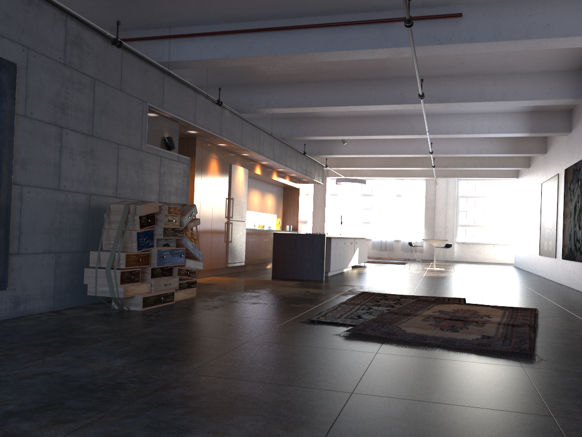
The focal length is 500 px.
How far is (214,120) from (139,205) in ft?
12.2

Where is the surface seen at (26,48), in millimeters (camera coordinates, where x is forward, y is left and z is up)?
(5092, 2889, 1828)

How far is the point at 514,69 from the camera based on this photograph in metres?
8.82

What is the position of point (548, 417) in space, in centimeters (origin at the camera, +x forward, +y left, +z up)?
(270, -127, -101)

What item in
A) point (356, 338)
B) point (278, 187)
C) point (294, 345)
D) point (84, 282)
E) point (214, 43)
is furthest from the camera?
point (278, 187)

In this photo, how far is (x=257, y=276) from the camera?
10.9 metres

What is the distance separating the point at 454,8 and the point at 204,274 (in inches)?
261

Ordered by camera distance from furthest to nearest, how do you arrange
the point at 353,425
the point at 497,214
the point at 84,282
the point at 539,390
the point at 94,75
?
the point at 497,214 > the point at 94,75 > the point at 84,282 > the point at 539,390 > the point at 353,425

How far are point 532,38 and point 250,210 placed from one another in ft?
29.4

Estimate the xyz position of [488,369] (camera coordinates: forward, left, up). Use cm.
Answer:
(368, -129, -102)

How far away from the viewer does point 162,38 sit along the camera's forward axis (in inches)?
296

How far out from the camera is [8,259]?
492cm

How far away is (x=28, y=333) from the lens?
4325mm

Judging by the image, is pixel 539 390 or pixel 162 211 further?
pixel 162 211

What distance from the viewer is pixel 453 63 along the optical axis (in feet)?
28.4

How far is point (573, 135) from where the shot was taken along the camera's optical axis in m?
11.2

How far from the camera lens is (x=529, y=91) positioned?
8.96m

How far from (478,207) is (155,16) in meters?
18.8

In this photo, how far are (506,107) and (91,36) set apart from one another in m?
8.85

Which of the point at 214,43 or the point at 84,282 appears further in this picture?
the point at 214,43

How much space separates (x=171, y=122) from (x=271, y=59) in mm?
1925

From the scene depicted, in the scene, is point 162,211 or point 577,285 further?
point 577,285

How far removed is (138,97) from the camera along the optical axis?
694cm
